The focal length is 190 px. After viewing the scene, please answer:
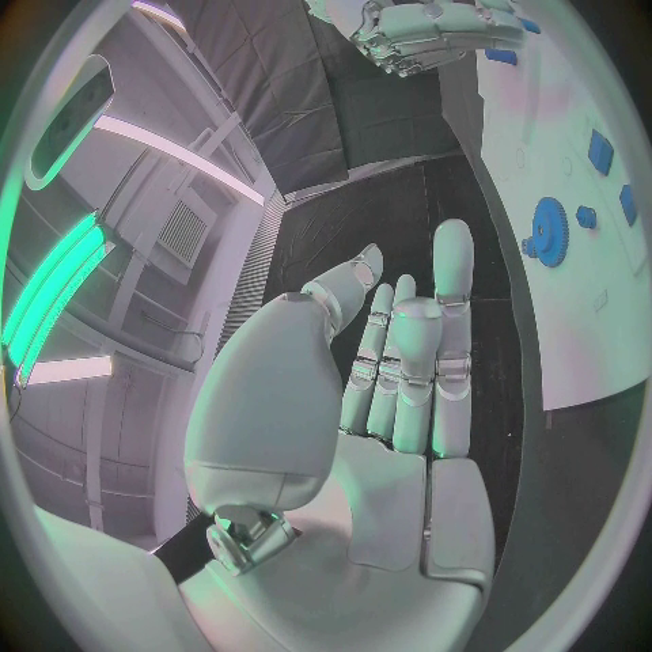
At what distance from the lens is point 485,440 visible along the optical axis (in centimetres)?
44.6

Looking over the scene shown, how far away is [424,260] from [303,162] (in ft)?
3.098

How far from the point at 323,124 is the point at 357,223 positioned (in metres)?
0.516

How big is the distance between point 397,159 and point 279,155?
77.8 centimetres

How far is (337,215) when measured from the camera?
3.534 ft

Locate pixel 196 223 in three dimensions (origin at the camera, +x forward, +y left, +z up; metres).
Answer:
(1.575, 1.442, 0.902)

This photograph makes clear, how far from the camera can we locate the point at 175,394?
1.241 meters

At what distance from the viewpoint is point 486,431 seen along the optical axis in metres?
0.448

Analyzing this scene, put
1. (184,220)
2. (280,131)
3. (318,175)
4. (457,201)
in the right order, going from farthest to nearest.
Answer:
1. (184,220)
2. (318,175)
3. (280,131)
4. (457,201)

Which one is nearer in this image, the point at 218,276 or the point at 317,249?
the point at 317,249

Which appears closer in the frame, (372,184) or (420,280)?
(420,280)

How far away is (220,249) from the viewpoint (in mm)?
1769

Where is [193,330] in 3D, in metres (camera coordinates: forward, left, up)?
(1.570, 1.371, -0.026)

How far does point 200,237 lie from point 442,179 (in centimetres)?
218.3

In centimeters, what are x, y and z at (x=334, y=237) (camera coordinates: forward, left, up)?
(104.1, -3.0, 42.6)

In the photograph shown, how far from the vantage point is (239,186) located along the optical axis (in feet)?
5.228

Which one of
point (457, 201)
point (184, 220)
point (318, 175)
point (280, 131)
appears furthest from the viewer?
point (184, 220)

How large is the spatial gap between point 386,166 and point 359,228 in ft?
1.366

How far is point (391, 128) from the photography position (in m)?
0.739

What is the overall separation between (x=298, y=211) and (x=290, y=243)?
26.1 centimetres

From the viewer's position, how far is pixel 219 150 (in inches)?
75.54

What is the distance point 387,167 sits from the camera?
94.6 centimetres

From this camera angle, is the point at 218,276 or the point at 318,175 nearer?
the point at 318,175
